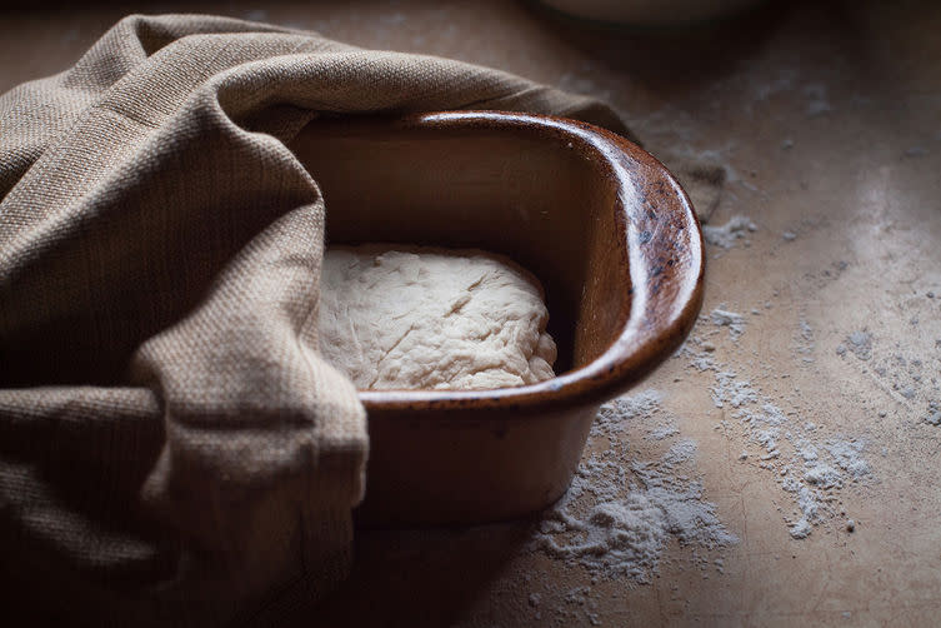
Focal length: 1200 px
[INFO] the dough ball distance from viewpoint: 478 mm
